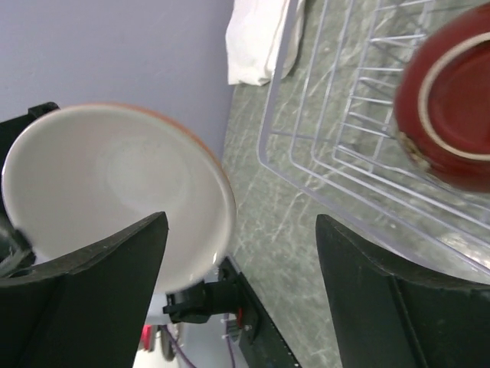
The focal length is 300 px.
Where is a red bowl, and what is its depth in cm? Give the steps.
Position in the image: (442, 92)
Endpoints: (442, 27), (442, 179)
Span in pixels = 179 - 27 = 152 px
Real span ≈ 8.3 cm
Distance from the camera = focal length * real span / span in pixels = 300 * 8.3 / 152 = 16.4 cm
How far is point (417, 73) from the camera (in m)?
0.163
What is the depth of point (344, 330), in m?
0.100
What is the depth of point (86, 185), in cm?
17.1
